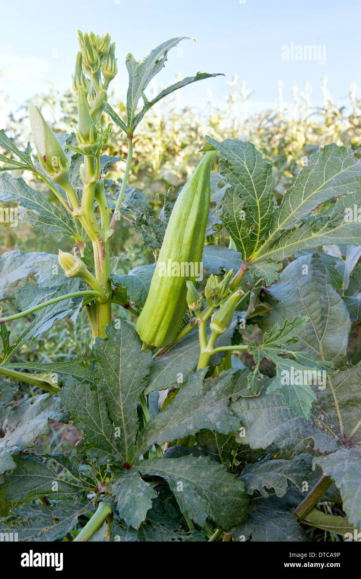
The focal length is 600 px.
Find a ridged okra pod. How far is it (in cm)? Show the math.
Position in the image: (178, 259)
Edge pixels: (154, 344), (209, 151)
Apparent size = √((209 − 154)² + (344 − 151)²) = 201 px
True size ≈ 15.6 cm
Distance = focal length × true size ÷ apparent size = 600 × 15.6 ÷ 201 = 46.6 cm
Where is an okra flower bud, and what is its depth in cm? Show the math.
Position in the image: (48, 147)
Edge pixels: (30, 105), (62, 181)
Apparent size = √((62 − 30)² + (181 − 105)²) = 82 px
True size ≈ 5.9 cm
Distance = focal length × true size ÷ apparent size = 600 × 5.9 ÷ 82 = 43.2 cm
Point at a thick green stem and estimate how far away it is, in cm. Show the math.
Position in the image: (98, 238)
Edge pixels: (86, 155), (105, 334)
Apparent size = √((105 − 86)² + (334 − 155)²) = 180 px
True size ≈ 13.9 cm
Distance = focal length × true size ÷ apparent size = 600 × 13.9 ÷ 180 = 46.3 cm
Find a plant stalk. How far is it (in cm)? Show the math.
Position in the image: (123, 183)
Edge pixels: (112, 228), (132, 139)
Apparent size = √((132 − 112)² + (228 − 139)²) = 91 px
True size ≈ 7.4 cm
Distance = focal length × true size ÷ apparent size = 600 × 7.4 ÷ 91 = 48.8 cm
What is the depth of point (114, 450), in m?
0.46
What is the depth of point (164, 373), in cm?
45.4
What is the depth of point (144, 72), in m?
0.49
